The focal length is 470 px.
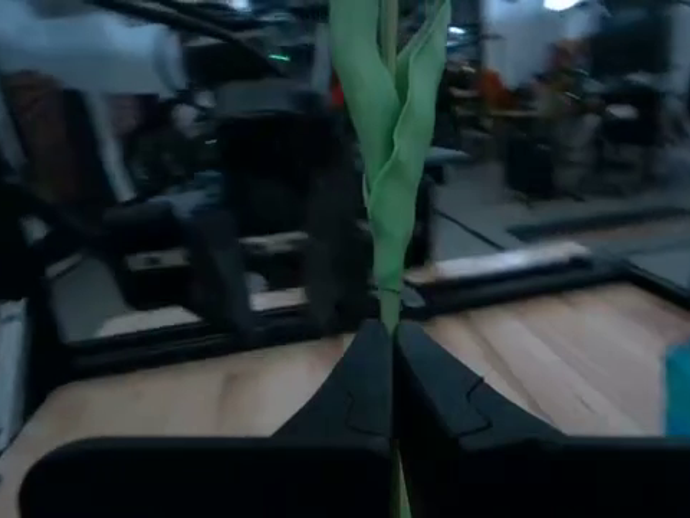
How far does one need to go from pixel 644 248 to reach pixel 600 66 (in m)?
2.177

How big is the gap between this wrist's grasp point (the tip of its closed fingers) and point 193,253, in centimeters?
17.6

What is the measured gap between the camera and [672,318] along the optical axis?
0.502 m

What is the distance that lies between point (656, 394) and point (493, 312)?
0.205 metres

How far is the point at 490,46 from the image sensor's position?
4.749 metres

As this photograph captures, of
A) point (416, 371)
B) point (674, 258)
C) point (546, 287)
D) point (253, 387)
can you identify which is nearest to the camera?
point (416, 371)

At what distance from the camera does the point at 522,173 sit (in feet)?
14.714

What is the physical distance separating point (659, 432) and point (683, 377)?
7.6 centimetres

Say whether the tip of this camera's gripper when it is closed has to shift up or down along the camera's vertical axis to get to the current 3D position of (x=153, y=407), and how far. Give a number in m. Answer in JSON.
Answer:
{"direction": "down", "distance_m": 0.130}

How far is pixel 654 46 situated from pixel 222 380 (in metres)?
4.882

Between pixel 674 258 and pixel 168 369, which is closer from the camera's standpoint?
pixel 168 369

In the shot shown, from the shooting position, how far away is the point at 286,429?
6.0 centimetres

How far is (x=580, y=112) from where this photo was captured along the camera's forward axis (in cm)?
434.5

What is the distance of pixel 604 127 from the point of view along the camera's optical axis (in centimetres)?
429.0

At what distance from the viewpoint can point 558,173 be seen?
4373mm

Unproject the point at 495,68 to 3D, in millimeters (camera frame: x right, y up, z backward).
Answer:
(1557, 1973, -4780)

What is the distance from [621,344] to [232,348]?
1.391 feet

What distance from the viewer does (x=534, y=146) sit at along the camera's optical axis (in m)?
4.364

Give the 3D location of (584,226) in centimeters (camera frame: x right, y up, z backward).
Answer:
(178.0, 24.0, -342.3)

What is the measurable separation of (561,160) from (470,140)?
1062mm

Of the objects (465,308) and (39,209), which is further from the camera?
(465,308)

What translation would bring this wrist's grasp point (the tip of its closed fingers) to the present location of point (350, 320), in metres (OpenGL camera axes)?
(-0.005, -0.056, -0.457)

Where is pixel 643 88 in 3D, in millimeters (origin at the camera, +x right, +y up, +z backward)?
(2652, 1514, -4070)

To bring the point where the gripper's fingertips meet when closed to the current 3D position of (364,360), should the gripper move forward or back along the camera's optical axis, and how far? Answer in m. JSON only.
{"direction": "back", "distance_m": 0.028}

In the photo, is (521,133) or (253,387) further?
(521,133)

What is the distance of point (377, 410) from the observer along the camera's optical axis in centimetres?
6.4

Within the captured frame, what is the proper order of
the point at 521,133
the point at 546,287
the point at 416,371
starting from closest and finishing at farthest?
the point at 416,371, the point at 546,287, the point at 521,133
